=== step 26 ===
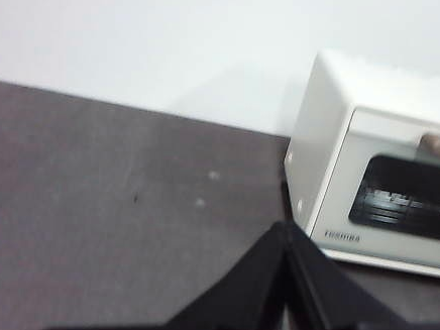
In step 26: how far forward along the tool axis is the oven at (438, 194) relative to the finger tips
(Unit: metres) 0.330 metres.
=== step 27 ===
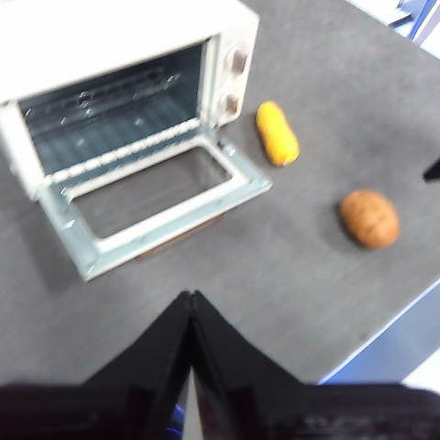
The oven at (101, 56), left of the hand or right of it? Left.
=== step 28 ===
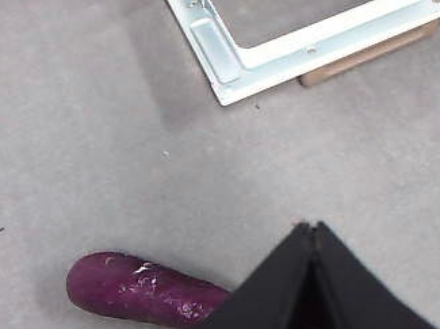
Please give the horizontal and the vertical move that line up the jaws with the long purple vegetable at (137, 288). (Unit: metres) Left 0.115 metres, down 0.175 metres.
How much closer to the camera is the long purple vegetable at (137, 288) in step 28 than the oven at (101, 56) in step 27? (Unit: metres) 0.078 metres.
